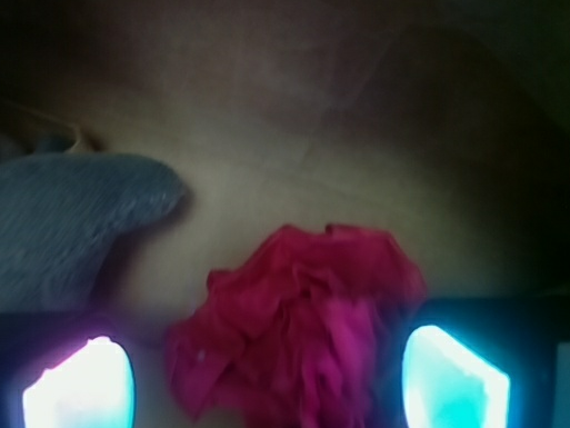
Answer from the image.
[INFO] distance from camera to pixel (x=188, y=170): 10.2 centimetres
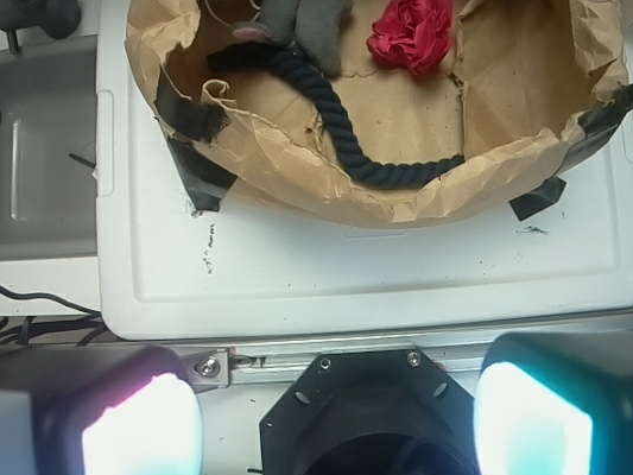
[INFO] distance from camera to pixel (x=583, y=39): 17.9 centimetres
